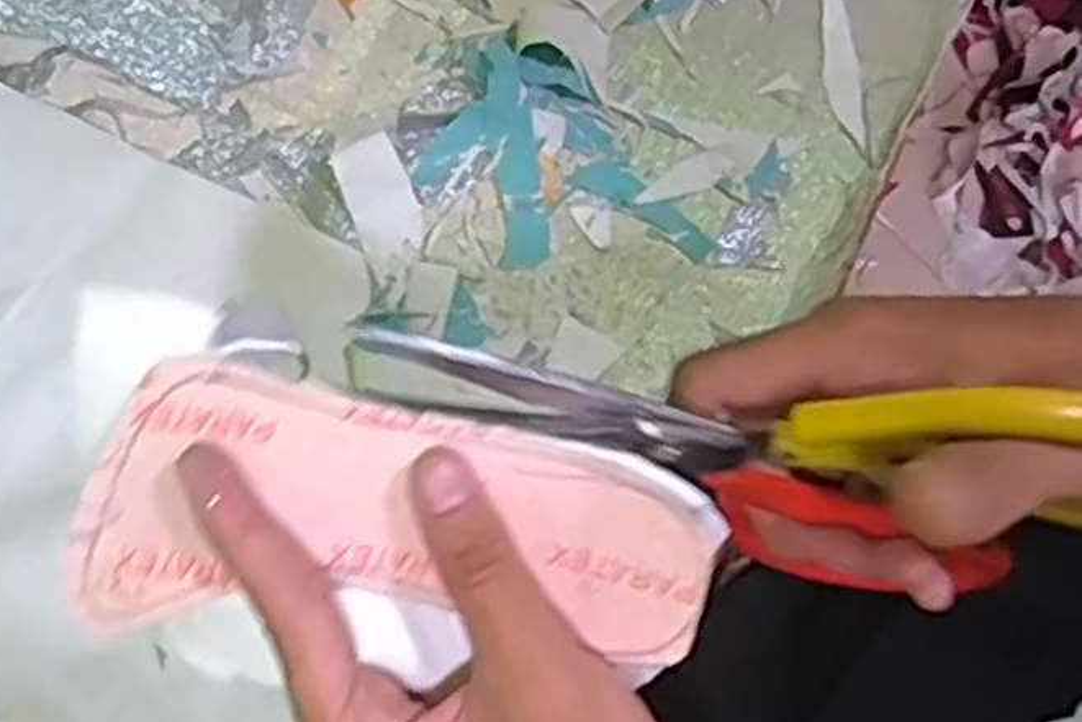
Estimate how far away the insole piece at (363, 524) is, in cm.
28.8
